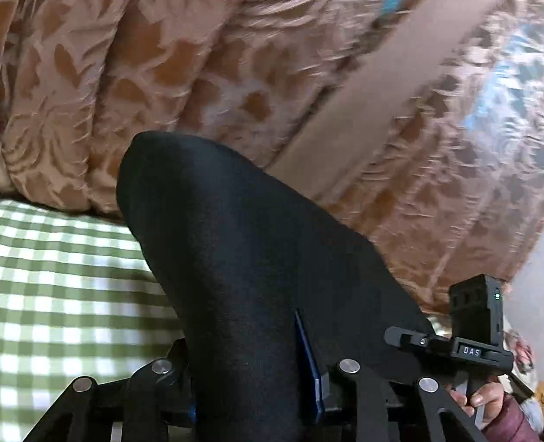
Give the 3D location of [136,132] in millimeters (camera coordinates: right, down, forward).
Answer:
(-123, -85, 216)

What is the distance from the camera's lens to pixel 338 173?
0.36 m

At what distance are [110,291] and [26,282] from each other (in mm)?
90

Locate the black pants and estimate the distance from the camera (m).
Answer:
(247, 243), 0.106 m

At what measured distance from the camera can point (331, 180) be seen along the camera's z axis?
0.37 meters

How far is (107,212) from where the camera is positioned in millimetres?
284

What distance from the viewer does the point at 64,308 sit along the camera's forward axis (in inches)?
6.88

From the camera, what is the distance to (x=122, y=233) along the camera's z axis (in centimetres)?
28.8

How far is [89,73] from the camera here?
157 millimetres

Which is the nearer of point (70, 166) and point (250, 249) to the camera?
point (250, 249)

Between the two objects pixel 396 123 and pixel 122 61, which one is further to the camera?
pixel 396 123

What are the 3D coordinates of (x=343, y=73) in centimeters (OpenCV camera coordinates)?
(7.8, -16.0, 25.0)

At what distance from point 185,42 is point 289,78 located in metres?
0.11

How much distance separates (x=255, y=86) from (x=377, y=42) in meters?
0.14

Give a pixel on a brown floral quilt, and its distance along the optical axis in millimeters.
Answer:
[125,69], 172 millimeters

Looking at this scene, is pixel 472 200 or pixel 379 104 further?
pixel 472 200

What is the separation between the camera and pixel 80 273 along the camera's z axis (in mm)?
212

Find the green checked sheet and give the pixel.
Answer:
(17,286)

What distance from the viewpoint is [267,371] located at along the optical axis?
80 millimetres

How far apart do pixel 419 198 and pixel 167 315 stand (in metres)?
0.48
